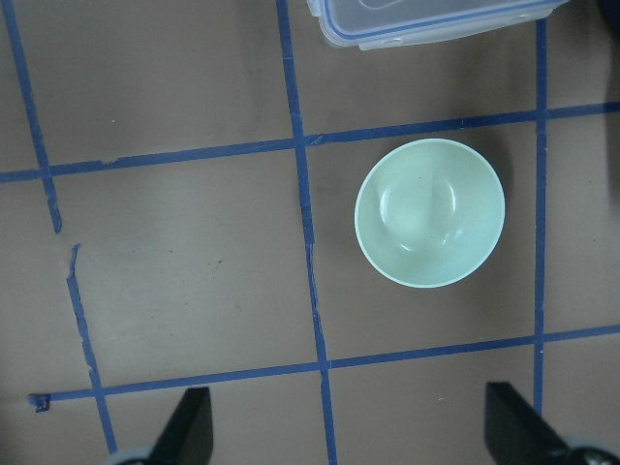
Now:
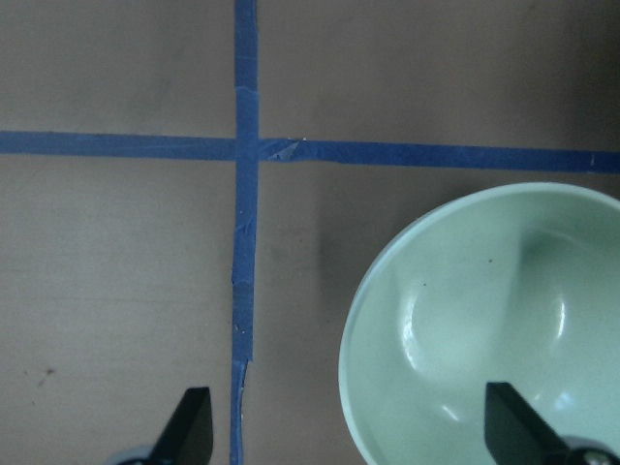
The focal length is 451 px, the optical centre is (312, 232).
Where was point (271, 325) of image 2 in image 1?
[321, 224]
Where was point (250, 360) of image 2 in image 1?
[314, 242]
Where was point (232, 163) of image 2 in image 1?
[293, 149]
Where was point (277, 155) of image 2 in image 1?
[313, 142]
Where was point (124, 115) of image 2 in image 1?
[241, 135]
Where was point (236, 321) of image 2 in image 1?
[304, 224]
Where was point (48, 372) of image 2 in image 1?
[219, 262]
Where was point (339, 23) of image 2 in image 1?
[333, 78]
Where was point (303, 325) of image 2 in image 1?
[336, 222]
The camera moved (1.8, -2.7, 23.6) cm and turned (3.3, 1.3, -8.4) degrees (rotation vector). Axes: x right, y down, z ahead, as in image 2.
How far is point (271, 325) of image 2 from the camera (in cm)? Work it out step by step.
Match in image 1: (321, 224)
Lens distortion: small
Corrected for the turn = (321, 224) rotated by (-3.3, -1.3, 8.4) degrees = (310, 251)
Disparity in y = 251 - 325 = -74 px
Pixels from centre = 251 - 232 = 19 px
Depth = (focal length * move down - pixels from centre * move ahead) / disparity = (451 * (-2.7) - 19 * 23.6) / (-74) = (-1217.7 - 448.4) / (-74) = -1666.1 / (-74) = 22.5 cm
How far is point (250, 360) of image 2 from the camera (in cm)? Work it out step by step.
Match in image 1: (314, 242)
Lens distortion: small
Corrected for the turn = (314, 242) rotated by (-3.3, -1.3, 8.4) degrees = (300, 267)
Disparity in y = 267 - 360 = -93 px
Pixels from centre = 267 - 232 = 35 px
Depth = (focal length * move down - pixels from centre * move ahead) / disparity = (451 * (-2.7) - 35 * 23.6) / (-93) = (-1217.7 - 826) / (-93) = -2043.7 / (-93) = 22.0 cm
